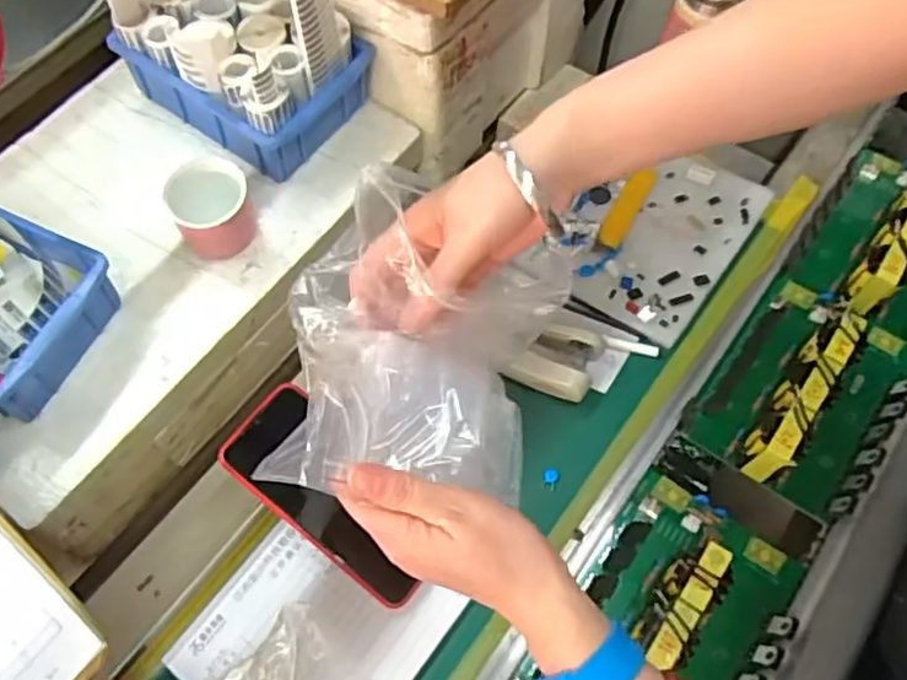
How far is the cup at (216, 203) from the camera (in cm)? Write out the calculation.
Endpoints: (213, 158), (213, 261)
Actual span: about 8.2 cm
Span in pixels = 261 - 158 = 103 px
Focal length: about 730 px
Distance = focal length * actual span / span in pixels = 730 * 8.2 / 103 = 58.1 cm
